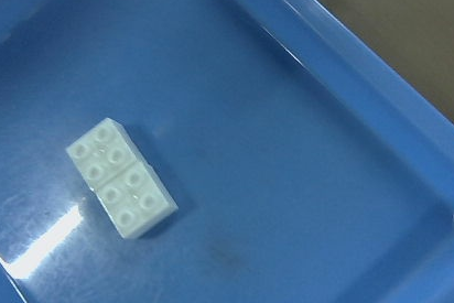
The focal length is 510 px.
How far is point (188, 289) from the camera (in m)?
0.308
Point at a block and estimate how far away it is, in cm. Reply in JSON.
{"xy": [126, 185], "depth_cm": 30.5}
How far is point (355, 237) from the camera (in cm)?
29.6
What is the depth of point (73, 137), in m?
0.333
